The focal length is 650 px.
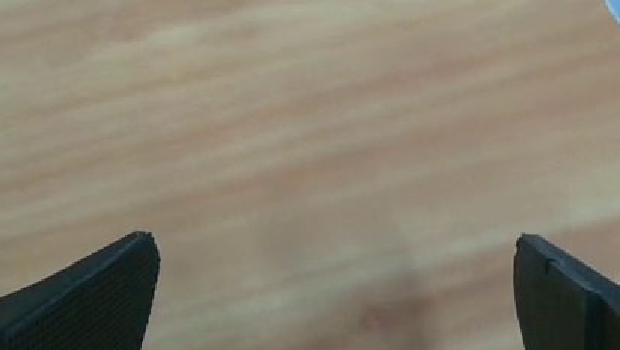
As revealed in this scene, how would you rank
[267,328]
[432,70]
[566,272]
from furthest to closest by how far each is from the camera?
1. [432,70]
2. [267,328]
3. [566,272]

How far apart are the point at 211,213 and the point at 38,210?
5.1cm

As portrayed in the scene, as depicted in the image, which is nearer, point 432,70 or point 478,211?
point 478,211

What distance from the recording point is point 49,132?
0.696 ft

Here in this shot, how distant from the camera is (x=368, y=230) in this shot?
0.686 feet

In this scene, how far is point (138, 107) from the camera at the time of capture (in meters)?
0.219

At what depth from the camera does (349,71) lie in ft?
0.769

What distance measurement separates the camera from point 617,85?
0.246 m

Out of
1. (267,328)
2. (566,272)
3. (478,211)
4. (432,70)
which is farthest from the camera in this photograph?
(432,70)

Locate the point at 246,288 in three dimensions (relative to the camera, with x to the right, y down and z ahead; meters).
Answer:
(-0.019, 0.034, 0.197)

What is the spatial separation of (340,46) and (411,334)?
10.7 centimetres

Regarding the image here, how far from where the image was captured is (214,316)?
193 mm

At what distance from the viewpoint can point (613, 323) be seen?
0.091m

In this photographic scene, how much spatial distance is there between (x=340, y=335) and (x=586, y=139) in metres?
0.118

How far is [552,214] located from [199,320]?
0.122m

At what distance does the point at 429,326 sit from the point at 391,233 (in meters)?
0.032

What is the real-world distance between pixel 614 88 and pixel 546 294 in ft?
0.507

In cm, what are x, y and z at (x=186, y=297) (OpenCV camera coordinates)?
(-3.6, 3.6, 19.4)

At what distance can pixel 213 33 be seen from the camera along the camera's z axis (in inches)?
9.24

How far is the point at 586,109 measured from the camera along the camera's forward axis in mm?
239

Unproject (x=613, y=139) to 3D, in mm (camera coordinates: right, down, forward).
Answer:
(114, -13, 235)

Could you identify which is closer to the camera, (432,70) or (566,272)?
(566,272)

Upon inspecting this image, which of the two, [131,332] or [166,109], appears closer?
[131,332]
